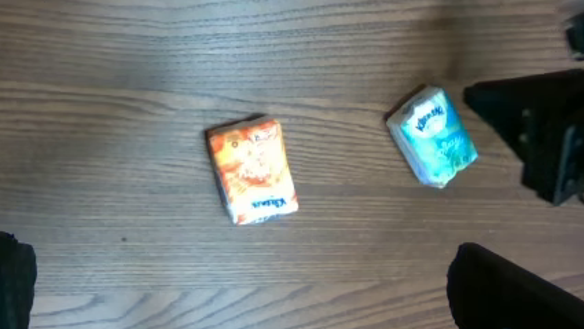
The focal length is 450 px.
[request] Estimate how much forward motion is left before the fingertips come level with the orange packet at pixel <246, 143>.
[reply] About 208 mm, forward only.
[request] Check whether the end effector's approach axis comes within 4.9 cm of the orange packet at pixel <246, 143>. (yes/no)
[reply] No
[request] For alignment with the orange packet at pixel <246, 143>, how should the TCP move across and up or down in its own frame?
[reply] The gripper should go 6 mm to the right and 97 mm down.
